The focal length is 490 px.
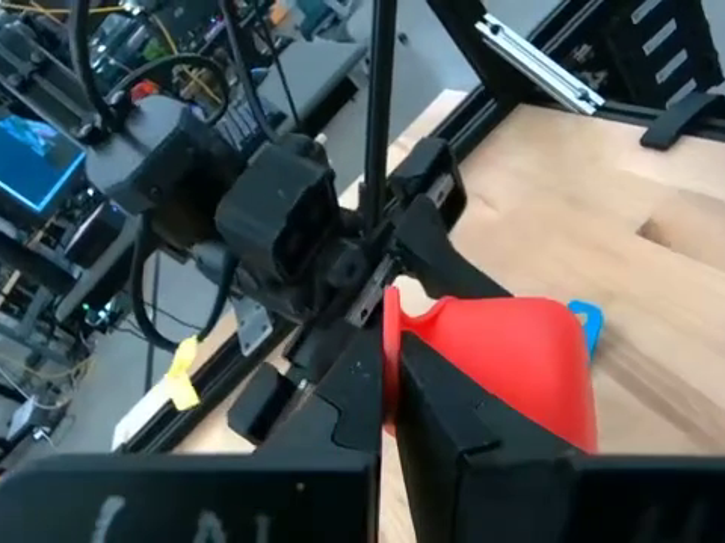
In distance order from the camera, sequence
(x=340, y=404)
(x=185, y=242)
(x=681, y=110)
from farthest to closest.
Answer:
1. (x=681, y=110)
2. (x=185, y=242)
3. (x=340, y=404)

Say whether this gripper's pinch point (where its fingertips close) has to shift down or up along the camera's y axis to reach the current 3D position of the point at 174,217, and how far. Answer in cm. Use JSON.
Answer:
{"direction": "up", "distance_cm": 4.8}

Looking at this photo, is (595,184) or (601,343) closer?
(601,343)

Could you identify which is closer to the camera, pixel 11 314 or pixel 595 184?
pixel 595 184

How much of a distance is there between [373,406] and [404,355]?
22mm

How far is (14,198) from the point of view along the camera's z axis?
0.78 metres

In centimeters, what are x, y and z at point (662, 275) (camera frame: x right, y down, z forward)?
(20.4, 0.3, 34.1)

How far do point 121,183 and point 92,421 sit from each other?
117.67 inches

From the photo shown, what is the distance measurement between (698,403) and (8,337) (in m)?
4.03

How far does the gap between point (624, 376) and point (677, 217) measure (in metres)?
0.13

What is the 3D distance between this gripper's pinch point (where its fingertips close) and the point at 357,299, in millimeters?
148

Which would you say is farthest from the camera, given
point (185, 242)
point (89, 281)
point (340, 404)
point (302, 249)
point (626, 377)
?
point (89, 281)

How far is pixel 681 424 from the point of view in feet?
0.91

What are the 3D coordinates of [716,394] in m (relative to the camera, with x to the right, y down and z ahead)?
(0.195, 0.068, 0.276)

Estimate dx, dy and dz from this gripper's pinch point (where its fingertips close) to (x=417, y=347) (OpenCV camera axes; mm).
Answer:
(6, -5, -13)

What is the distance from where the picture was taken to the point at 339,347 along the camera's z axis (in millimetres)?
244

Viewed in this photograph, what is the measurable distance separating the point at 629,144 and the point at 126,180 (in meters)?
0.41

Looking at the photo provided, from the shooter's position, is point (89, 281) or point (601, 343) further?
point (89, 281)

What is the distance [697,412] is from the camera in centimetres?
27.6

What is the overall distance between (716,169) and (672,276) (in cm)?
9.7

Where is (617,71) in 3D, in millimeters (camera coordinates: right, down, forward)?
(308, -243, 605)

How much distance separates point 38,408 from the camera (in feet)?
10.08

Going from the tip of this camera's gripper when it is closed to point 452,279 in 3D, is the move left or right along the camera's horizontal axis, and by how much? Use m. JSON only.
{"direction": "right", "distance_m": 0.039}

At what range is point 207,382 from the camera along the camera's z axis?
0.64 metres

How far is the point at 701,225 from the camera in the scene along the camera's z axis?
0.34 metres

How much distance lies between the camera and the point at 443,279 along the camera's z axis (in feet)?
0.81

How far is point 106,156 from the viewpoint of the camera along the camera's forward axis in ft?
0.77
